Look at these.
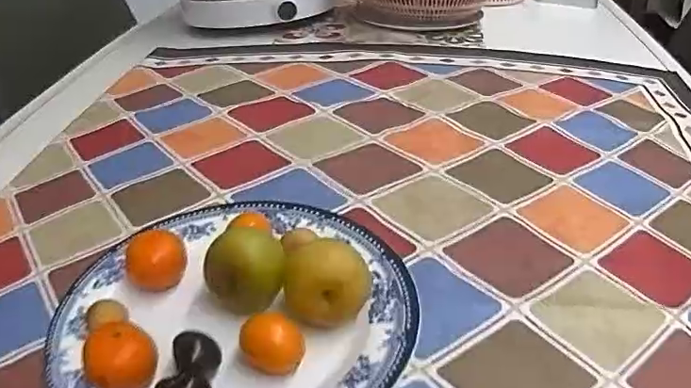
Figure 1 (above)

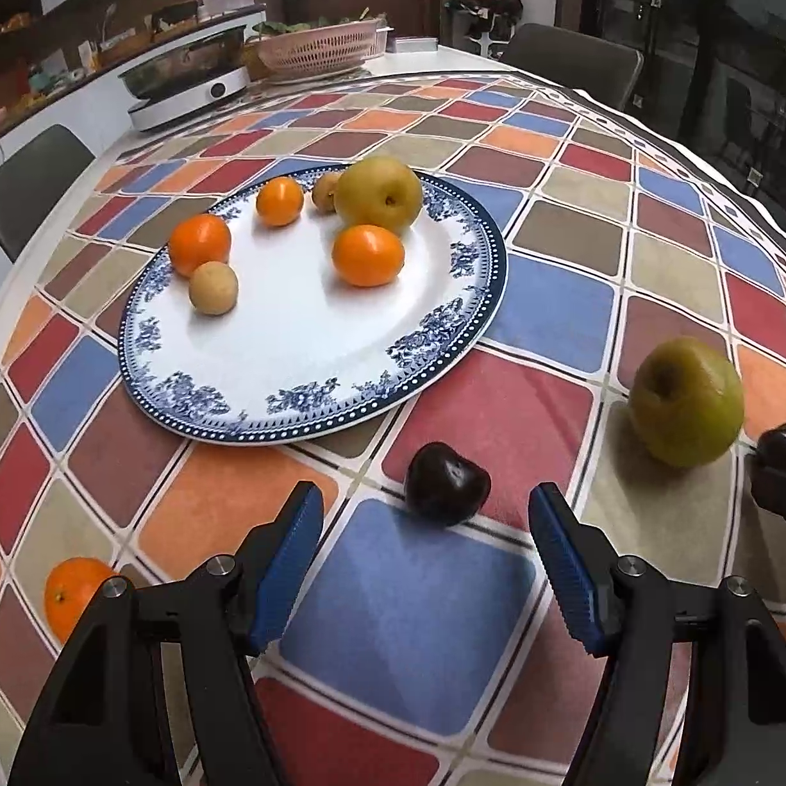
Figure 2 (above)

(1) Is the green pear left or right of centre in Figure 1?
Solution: left
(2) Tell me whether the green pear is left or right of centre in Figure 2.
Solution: right
